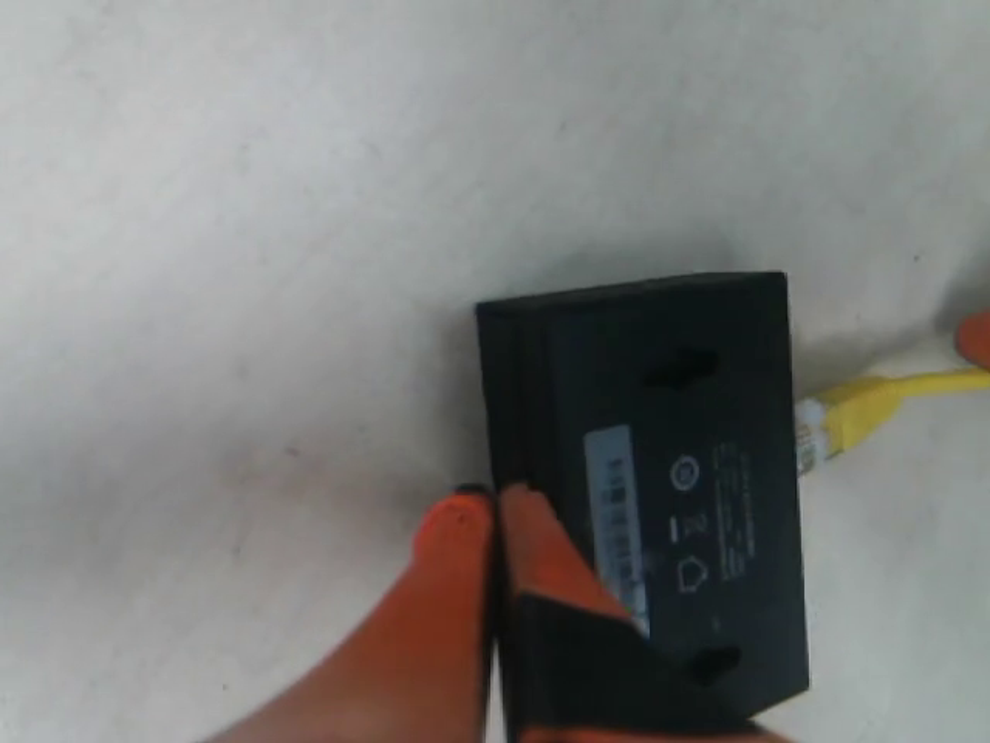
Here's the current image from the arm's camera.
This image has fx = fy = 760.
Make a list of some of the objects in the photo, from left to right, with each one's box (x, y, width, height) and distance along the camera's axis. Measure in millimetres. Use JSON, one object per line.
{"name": "black electronic box", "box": [476, 272, 333, 445], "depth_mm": 126}
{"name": "yellow ethernet cable", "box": [795, 311, 195, 164], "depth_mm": 172}

